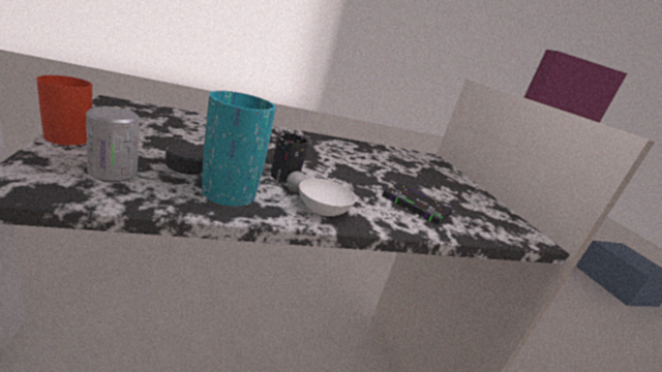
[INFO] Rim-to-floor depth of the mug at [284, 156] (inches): 3.4 in
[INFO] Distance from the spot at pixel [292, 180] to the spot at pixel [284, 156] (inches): 2.3 in
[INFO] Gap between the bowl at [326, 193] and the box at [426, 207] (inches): 5.4 in
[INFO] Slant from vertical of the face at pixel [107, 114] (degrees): 89°
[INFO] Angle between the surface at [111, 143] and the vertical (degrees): 0°
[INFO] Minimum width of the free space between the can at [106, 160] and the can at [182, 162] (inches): 2.2 in
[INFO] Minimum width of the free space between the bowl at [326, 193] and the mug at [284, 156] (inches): 2.2 in
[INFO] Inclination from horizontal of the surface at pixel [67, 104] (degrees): 89°
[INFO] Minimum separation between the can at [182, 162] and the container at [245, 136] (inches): 1.3 in
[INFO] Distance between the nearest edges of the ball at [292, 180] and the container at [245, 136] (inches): 2.6 in
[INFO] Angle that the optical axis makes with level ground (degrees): 23°
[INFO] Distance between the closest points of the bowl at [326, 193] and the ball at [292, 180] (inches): 0.3 in
